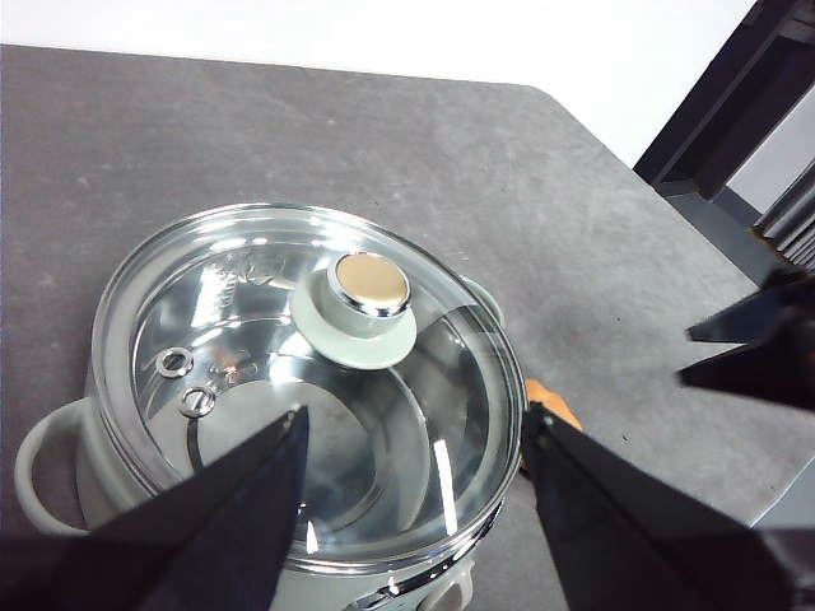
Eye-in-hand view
> Say whether the arm needs to shift left or right to align with the lid at (x=403, y=397).
left
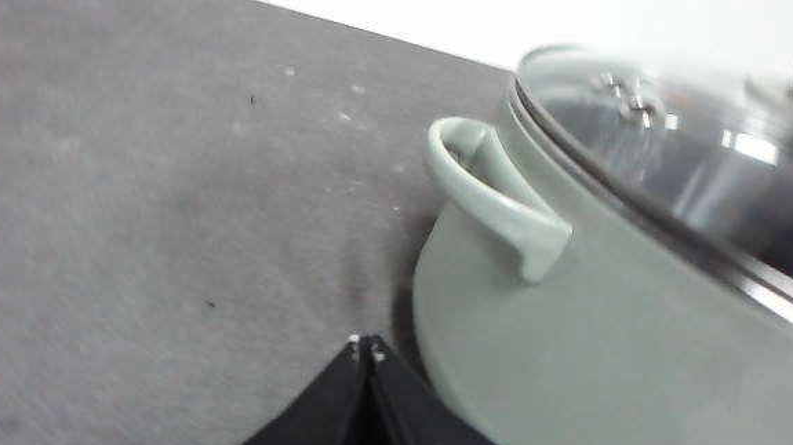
> Say whether the arm needs to shift left or right to align with the pot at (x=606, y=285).
right
